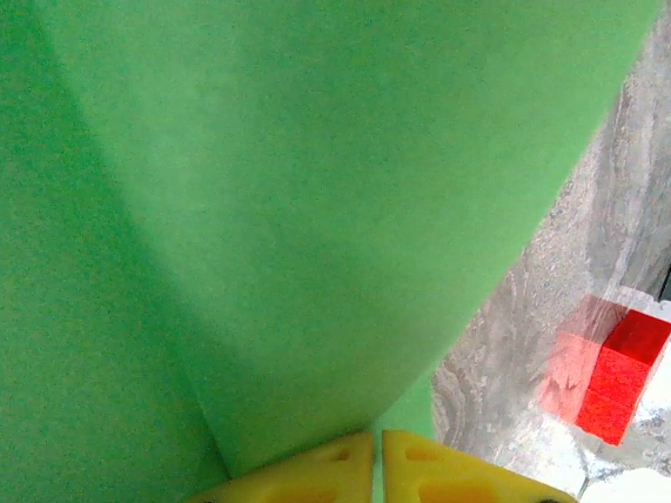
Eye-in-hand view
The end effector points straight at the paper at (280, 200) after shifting 0 in left and 2 in up.
